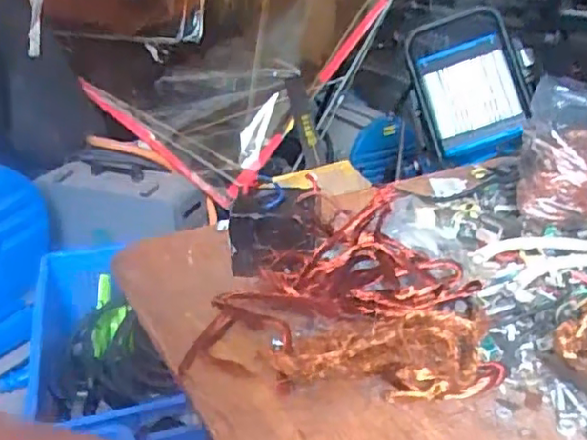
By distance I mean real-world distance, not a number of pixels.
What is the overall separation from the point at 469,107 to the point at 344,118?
2.519 feet

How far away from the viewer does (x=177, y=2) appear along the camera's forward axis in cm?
134.7

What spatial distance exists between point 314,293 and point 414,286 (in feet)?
0.280

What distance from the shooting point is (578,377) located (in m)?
0.421

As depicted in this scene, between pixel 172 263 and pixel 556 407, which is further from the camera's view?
pixel 172 263

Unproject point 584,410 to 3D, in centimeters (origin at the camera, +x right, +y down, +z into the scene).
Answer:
(20.5, 13.4, 42.4)

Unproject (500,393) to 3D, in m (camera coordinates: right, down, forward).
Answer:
(0.152, 0.127, 0.444)

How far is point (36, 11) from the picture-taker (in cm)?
117.3

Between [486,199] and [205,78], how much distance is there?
1.026 meters

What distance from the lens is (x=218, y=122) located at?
1664mm

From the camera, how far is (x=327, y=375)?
0.451m

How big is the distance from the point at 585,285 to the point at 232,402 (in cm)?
33.6

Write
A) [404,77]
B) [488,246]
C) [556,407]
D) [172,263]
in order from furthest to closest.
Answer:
[404,77] → [172,263] → [488,246] → [556,407]

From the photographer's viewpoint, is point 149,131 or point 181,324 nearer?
point 181,324

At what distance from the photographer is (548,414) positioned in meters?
0.424

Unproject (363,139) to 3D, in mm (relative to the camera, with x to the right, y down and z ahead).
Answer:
(235, -270, 2055)

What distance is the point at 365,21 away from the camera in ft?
5.543

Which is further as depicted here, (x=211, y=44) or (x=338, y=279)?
(x=211, y=44)

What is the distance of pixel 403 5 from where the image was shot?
2.031m

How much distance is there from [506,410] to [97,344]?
3.561 feet

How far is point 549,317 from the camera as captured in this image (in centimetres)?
50.4

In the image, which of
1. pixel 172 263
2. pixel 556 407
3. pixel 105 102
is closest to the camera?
pixel 556 407

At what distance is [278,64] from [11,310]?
0.925 m
